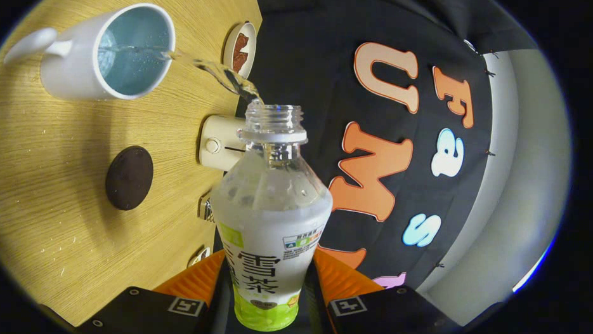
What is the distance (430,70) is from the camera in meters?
0.728

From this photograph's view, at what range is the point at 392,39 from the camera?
698mm

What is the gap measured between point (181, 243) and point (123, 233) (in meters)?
0.204

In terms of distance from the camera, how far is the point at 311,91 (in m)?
0.698

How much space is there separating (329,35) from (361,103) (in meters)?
0.354

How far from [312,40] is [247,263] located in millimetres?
860

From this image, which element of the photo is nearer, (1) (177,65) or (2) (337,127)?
(1) (177,65)

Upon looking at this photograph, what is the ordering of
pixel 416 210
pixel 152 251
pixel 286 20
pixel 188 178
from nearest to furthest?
1. pixel 152 251
2. pixel 188 178
3. pixel 286 20
4. pixel 416 210

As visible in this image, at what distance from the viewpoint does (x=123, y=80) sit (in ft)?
0.371

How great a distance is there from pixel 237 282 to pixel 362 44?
942 mm

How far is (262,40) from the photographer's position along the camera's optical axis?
2.184 feet

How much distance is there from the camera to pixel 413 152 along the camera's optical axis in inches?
29.86

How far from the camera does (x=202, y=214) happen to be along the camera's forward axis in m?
0.489

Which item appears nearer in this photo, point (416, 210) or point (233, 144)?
point (233, 144)

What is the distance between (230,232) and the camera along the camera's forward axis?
86 millimetres

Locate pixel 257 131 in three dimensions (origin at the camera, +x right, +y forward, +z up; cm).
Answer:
(-1.7, 8.7, 1.7)

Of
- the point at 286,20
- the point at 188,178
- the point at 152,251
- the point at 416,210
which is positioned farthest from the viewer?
the point at 416,210

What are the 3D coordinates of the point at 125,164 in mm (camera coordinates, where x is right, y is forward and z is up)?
(-229, 211, 3)

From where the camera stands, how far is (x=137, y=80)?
11.3 centimetres

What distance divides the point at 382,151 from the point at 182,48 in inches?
28.46

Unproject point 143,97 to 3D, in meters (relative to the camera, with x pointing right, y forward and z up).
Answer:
(-0.217, 0.224, 0.116)

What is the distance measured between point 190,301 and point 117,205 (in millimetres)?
236
